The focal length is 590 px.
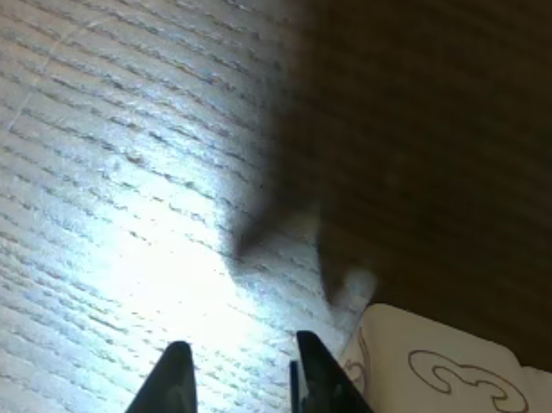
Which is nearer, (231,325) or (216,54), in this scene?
(216,54)

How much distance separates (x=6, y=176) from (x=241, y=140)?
0.155 ft

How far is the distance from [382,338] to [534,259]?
31mm

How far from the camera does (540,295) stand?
0.110m

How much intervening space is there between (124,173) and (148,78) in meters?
0.019

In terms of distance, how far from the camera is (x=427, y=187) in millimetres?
104

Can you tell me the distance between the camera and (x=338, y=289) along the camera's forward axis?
0.370 feet

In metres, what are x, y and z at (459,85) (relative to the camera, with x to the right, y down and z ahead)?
(0.030, -0.020, 0.097)

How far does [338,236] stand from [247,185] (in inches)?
0.75

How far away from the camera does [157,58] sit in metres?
0.099

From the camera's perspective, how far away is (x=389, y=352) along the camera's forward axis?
3.88 inches

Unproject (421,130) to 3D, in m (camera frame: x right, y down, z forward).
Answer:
(0.024, -0.013, 0.100)

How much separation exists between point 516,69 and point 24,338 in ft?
0.360

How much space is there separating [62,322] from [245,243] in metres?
0.044

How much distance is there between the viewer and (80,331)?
0.400 ft

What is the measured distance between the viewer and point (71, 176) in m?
0.109

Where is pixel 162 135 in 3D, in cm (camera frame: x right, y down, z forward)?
(-2.1, -1.3, 10.4)

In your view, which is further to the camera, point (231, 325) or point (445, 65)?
point (231, 325)

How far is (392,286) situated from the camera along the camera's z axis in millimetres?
112

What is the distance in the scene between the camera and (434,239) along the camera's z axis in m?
0.107
